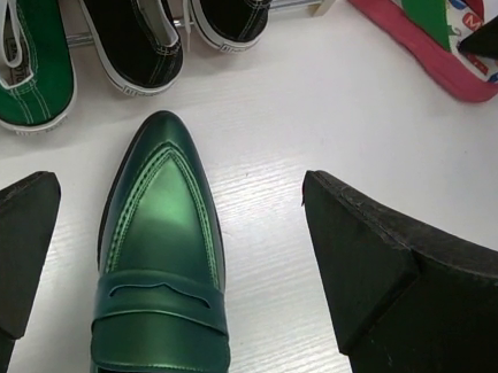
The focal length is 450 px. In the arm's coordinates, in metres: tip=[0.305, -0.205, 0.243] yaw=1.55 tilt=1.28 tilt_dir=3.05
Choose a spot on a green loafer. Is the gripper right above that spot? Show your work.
Green loafer: at (161, 274)
Spot straight below the gripper: (130, 247)
Offset right in the picture ≈ 0.020 m
Offset up in the picture ≈ -0.019 m
Picture right, in the arm's axes = (cos(yaw), sin(yaw)) = (cos(1.55), sin(1.55)) = (0.021, 1.000)
Picture up, in the arm's axes = (-sin(yaw), cos(yaw)) = (-1.000, 0.021)
Move = offset right · picture right + offset up · picture up = 0.020 · (0.021, 1.000) + (-0.019) · (-1.000, 0.021) = (0.019, 0.020) m
New position = tip + move = (0.305, -0.205) + (0.019, 0.020) = (0.324, -0.185) m
Distance to move = √(0.019² + 0.020²) = 0.028 m
Lined up (within 0.02 m)? 0.028 ≥ 0.02, so no
